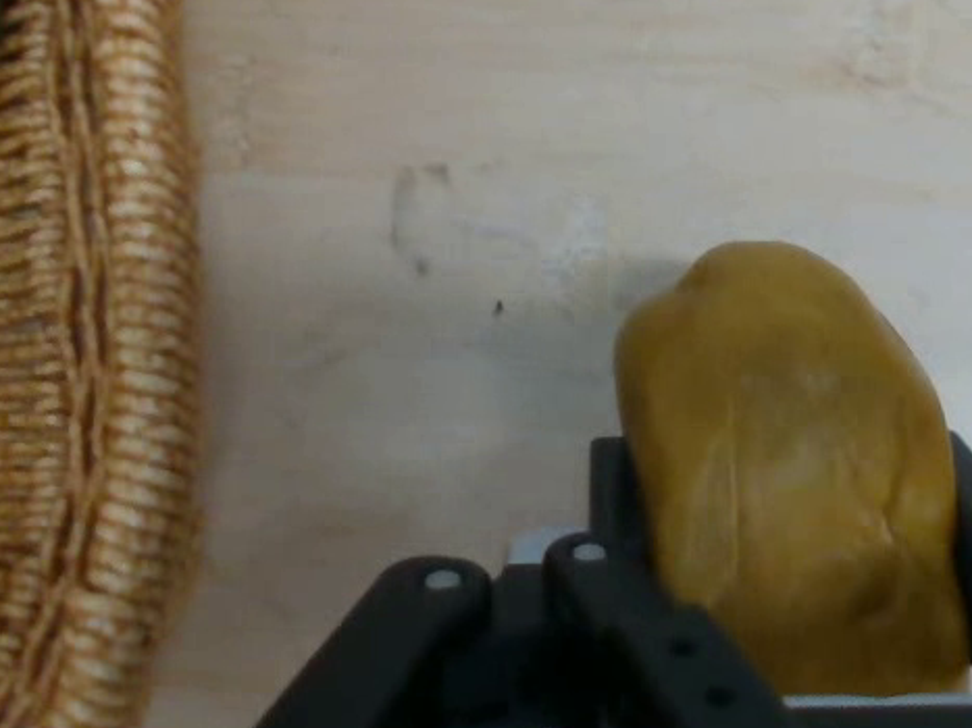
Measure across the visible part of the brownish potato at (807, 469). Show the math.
True span ≈ 4.0 cm
Edge pixels: (644, 489), (950, 453)
Apparent span = √((950 − 644)² + (489 − 453)²) = 308 px
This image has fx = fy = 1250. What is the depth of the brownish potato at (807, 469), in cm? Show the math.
Distance = focal length × true span ÷ apparent span = 1250 × 4.0 ÷ 308 = 16.2 cm
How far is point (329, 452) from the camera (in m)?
0.235
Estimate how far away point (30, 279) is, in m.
0.233
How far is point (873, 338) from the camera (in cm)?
17.3
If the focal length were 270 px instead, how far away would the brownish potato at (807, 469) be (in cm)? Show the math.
Distance = focal length × true span ÷ apparent span = 270 × 4.0 ÷ 308 = 3.5 cm
